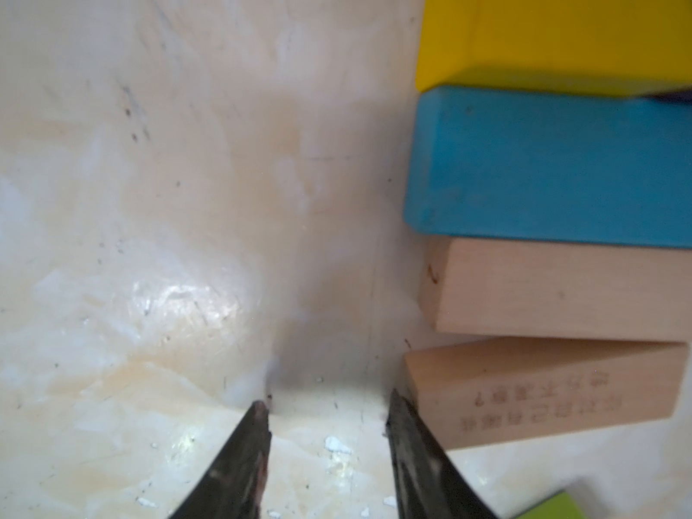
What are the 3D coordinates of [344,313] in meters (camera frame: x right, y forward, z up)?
(-0.001, 0.091, -0.016)

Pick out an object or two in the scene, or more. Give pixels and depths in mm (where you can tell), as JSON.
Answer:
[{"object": "printed tan bar", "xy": [543, 395], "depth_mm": 88}, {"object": "plain tan bar", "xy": [575, 288], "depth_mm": 78}, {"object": "teal bar", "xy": [579, 165], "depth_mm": 65}, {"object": "yellow block", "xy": [562, 44]}]

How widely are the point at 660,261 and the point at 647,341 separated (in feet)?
0.08

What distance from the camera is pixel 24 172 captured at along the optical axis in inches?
2.79

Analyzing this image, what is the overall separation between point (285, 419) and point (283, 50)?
10.5 centimetres

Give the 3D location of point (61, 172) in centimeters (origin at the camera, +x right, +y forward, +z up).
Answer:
(-7.5, 7.2, 2.1)

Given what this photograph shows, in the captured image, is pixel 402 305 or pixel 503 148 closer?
pixel 503 148

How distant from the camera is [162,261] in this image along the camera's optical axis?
0.266 ft

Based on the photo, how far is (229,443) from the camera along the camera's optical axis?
0.245 ft

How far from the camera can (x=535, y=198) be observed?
67 mm

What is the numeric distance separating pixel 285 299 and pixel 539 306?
6.9 centimetres

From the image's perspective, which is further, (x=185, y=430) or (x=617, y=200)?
(x=185, y=430)

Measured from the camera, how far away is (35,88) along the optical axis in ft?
0.21

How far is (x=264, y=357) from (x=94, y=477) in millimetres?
83

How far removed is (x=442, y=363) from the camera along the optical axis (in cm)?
9.0

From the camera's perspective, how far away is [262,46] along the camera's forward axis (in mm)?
67

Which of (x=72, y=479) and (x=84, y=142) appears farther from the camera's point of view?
(x=72, y=479)

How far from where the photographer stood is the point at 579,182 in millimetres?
67
